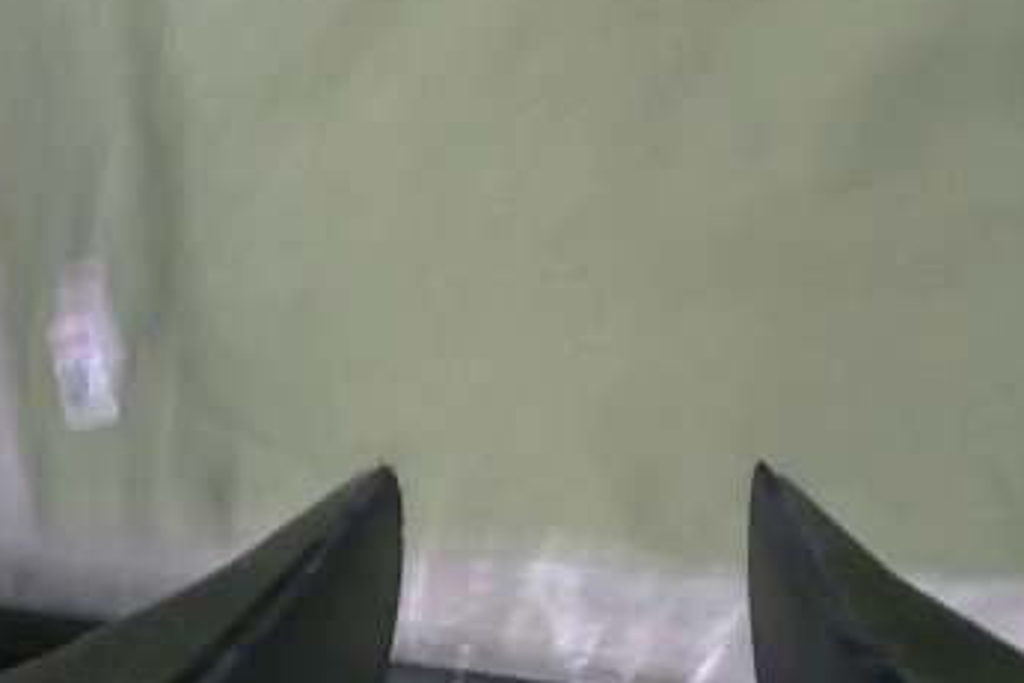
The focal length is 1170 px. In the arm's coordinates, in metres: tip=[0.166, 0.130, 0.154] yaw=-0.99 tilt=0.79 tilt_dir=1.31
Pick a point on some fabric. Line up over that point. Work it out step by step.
Fabric: at (690, 63)
Where the gripper would land: (959, 269)
Gap right in the image: about -0.070 m
Gap up in the image: about 0.042 m
Image right, in the arm's axes = (cos(yaw), sin(yaw)) = (cos(-0.99), sin(-0.99)) = (0.549, -0.836)
Image up, in the arm's axes = (-sin(yaw), cos(yaw)) = (0.836, 0.549)
Move = gap right * image right + gap up * image up = -0.070 * (0.549, -0.836) + 0.042 * (0.836, 0.549) = (-0.003, 0.082) m
New position = tip + move = (0.166, 0.130) + (-0.003, 0.082) = (0.163, 0.212) m
Distance to move = sqrt((-0.003)^2 + 0.082^2) = 0.082 m
Lined up already (within 0.02 m)? 0.082 >= 0.02, so no
